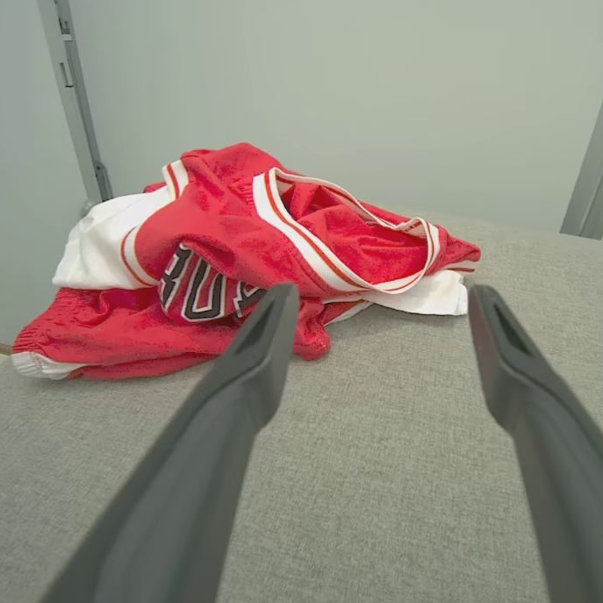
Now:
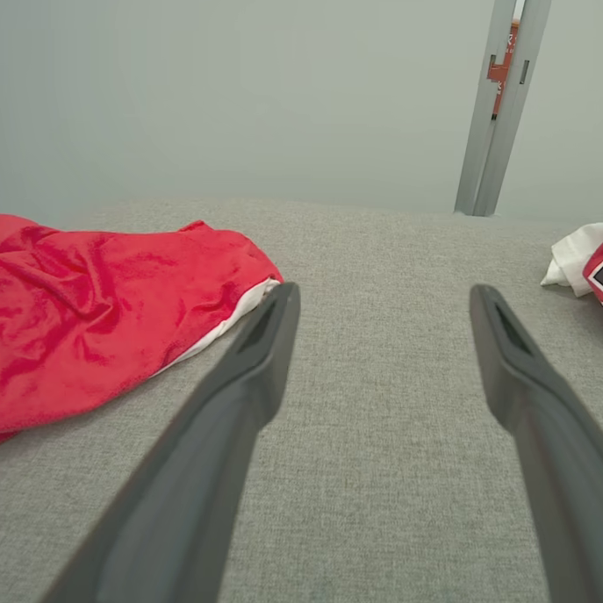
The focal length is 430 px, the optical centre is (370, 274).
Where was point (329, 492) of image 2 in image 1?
[456, 439]
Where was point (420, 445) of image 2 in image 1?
hidden
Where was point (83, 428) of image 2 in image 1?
hidden
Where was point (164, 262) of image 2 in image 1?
hidden
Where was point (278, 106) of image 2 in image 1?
[402, 123]
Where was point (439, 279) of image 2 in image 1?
[553, 287]
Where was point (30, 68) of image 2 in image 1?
[197, 79]
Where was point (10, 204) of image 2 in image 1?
hidden
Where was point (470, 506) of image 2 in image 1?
hidden
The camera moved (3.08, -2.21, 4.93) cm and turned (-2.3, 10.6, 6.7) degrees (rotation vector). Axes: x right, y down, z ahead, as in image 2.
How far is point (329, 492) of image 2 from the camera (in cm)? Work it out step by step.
Match in image 1: (456, 439)
Lens distortion: small
With the camera's turn undone = (456, 439) rotated by (2.3, -10.6, -6.7) degrees = (392, 410)
Shift in y = 410 - 492 = -82 px
Pixels from centre = 410 - 274 = 136 px
Depth = (focal length * move down - pixels from centre * move ahead) / shift = (430 * (-2.21) - 136 * 4.93) / (-82) = (-950.3 - 670.48) / (-82) = -1620.78 / (-82) = 19.8 cm
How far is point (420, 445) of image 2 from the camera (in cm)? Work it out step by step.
Match in image 1: hidden, so can't triangulate
Depth ≈ 21.4 cm
